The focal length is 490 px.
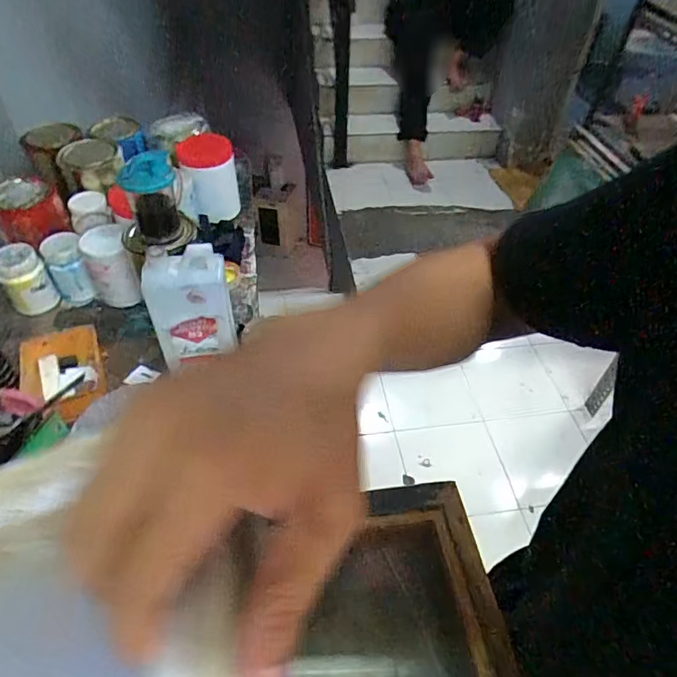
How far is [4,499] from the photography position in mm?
239

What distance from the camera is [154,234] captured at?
0.73 meters

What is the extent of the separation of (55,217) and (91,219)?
55mm

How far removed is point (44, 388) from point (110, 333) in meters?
0.14

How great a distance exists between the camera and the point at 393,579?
41.9 cm

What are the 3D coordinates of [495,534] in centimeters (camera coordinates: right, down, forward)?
(61.1, 76.3, 191.0)

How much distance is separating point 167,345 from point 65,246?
27.4 cm

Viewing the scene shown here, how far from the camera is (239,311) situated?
817mm

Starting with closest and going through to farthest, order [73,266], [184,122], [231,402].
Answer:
[231,402] → [73,266] → [184,122]

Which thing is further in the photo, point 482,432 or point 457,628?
point 482,432

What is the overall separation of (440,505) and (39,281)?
0.70 meters

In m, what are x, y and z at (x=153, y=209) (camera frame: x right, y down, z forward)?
(-0.260, -0.181, 0.690)

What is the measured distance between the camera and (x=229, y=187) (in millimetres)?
940

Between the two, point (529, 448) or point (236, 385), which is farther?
point (529, 448)

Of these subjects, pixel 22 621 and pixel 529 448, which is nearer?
pixel 22 621

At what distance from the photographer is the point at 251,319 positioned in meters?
0.81

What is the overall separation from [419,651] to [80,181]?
0.90 m

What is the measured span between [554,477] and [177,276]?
1529 mm

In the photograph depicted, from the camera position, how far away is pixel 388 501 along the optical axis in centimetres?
45.7

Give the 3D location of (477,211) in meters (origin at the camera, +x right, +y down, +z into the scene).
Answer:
(0.455, -0.418, 1.613)

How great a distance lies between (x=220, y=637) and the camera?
0.16 meters

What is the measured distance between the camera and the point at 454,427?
1615mm

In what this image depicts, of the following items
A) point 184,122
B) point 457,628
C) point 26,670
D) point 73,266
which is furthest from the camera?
point 184,122
